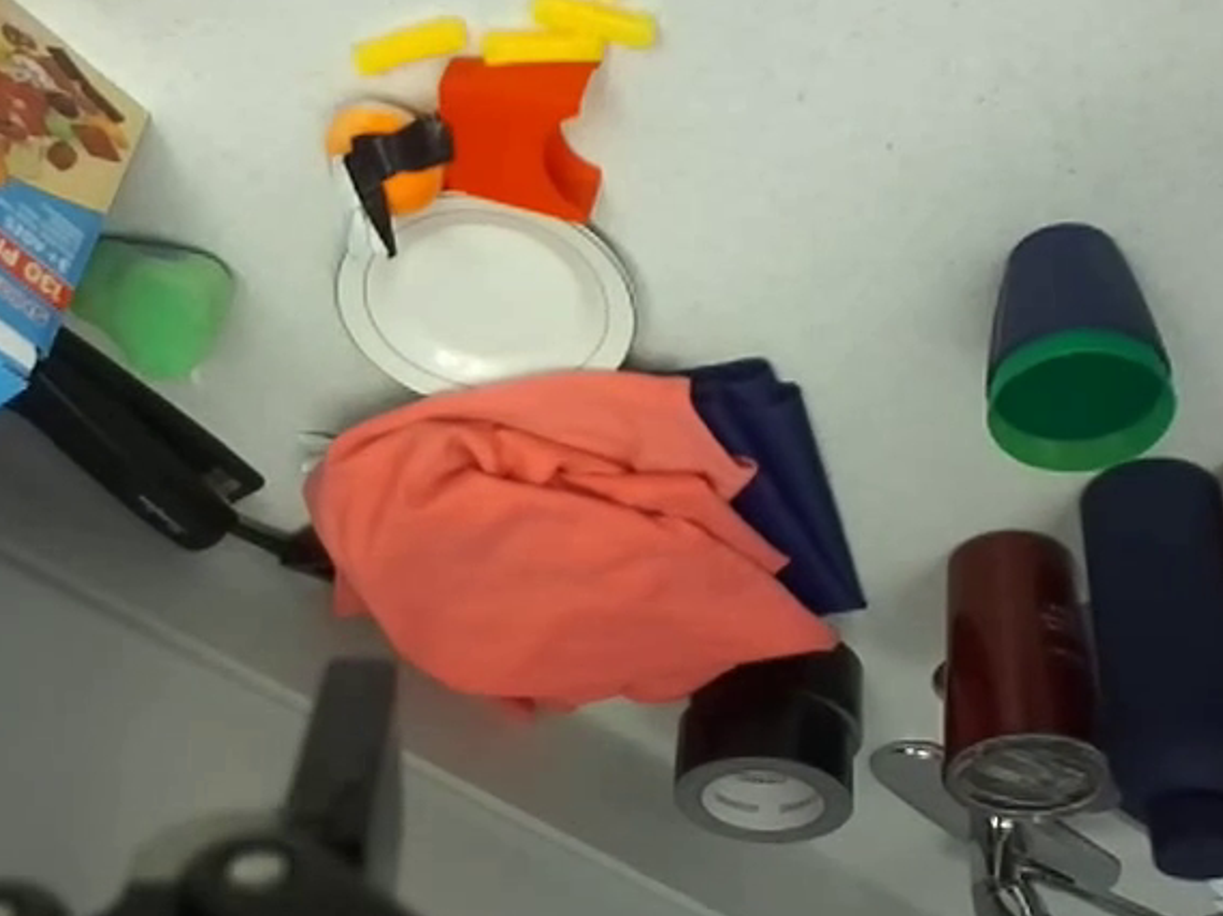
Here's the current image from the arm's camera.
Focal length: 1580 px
Query: The white plate at (x=495, y=302) stays put; if you carried the navy cloth at (x=744, y=403) there, would you move it right or left across the image?
Result: Left
Query: Left or right: which way does the navy cloth at (x=744, y=403) travel to reach the coral cloth at (x=544, y=549) in this shot?
Result: Left
Query: Down or up in the picture: which way must the coral cloth at (x=544, y=549) go to end up at the white plate at (x=495, y=302)?
Result: Up
Query: On the screen, to get to the coral cloth at (x=544, y=549), which vertical direction does the navy cloth at (x=744, y=403) need to take?
Result: Down
Query: Does the white plate at (x=495, y=302) measure narrower than 9 centimetres? (yes/no)
Result: No
